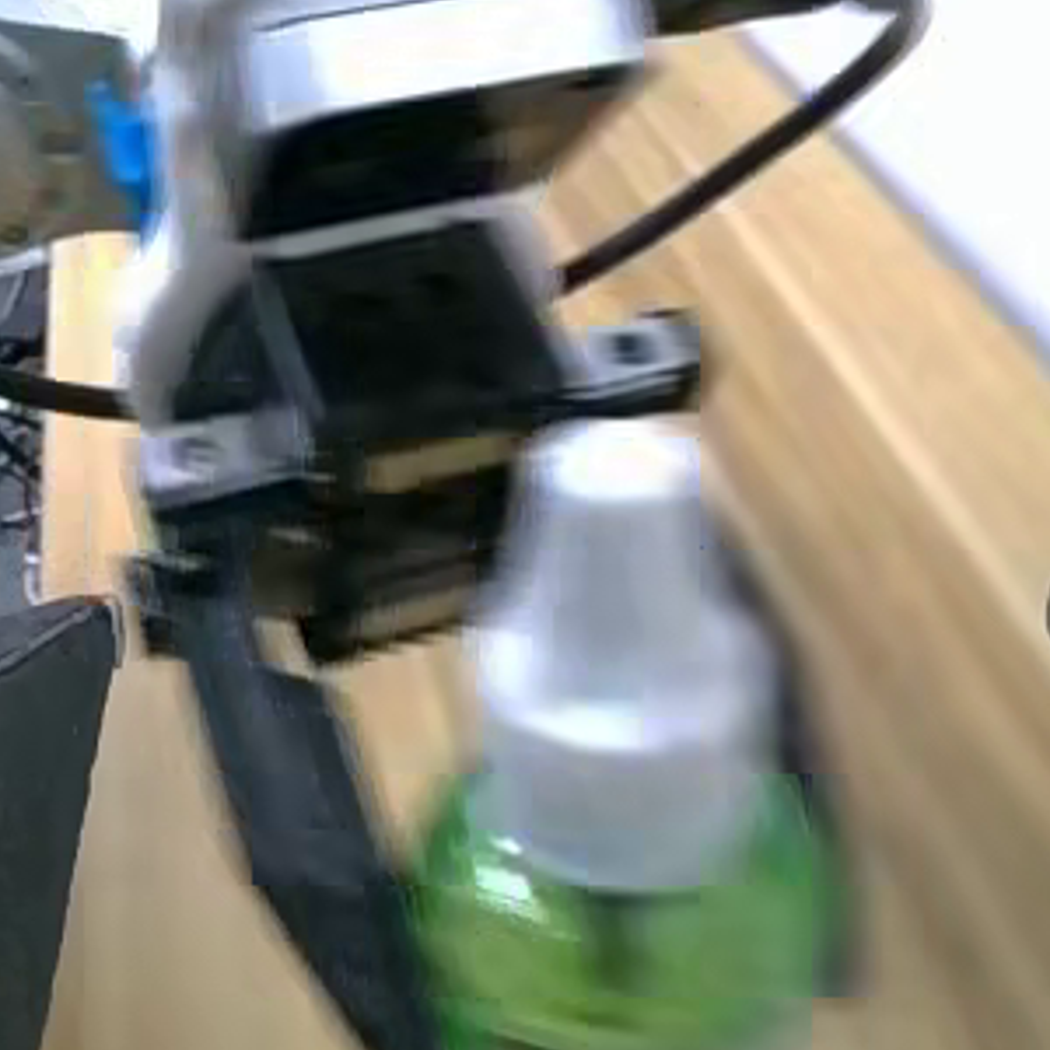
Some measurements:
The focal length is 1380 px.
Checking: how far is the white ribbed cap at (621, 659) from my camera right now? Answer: I'd say 0.121m.
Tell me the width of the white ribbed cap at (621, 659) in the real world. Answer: 0.029m, roughly.
